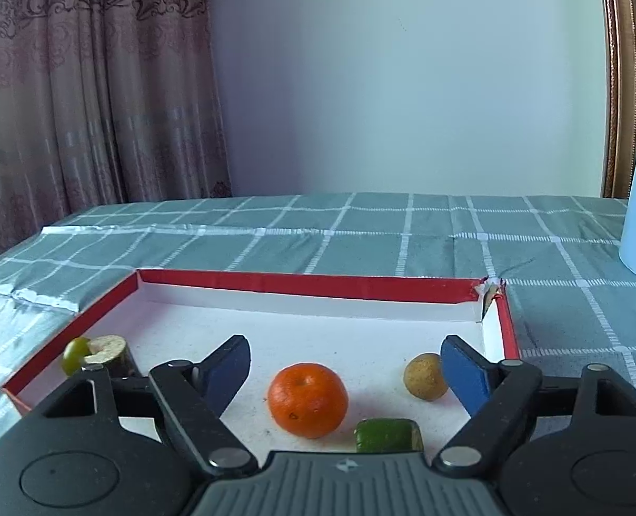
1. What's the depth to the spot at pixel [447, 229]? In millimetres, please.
464 millimetres.
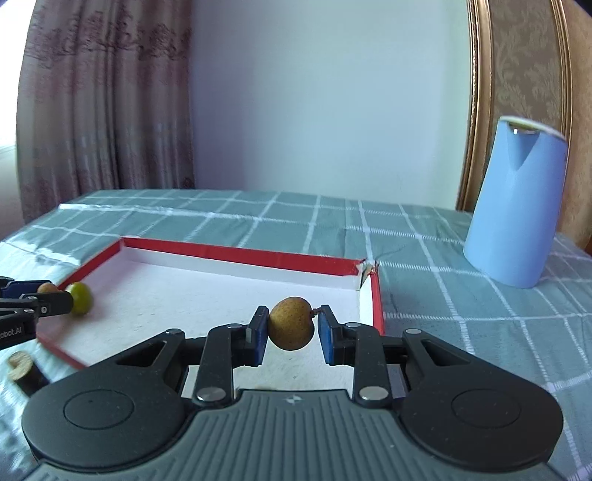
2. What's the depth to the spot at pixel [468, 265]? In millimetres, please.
358 millimetres.
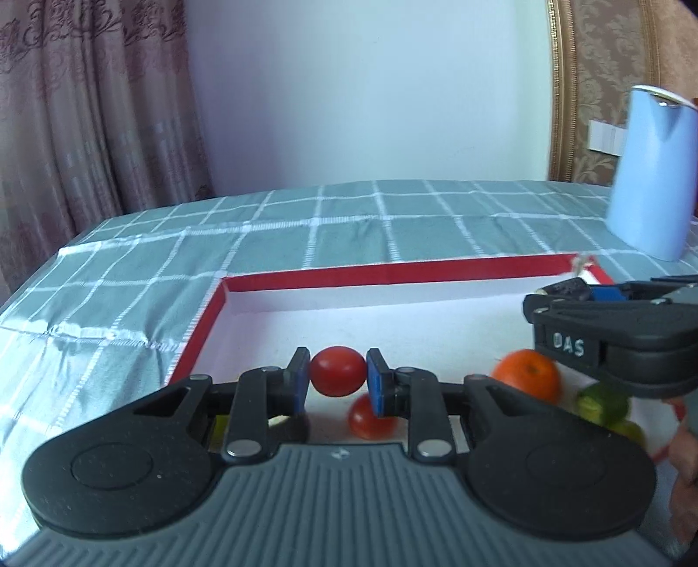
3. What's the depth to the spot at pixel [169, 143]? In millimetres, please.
1007 millimetres.
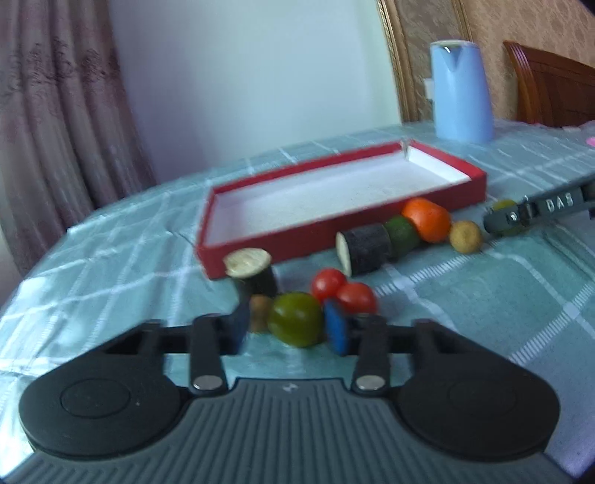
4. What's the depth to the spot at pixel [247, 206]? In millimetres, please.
385 millimetres.
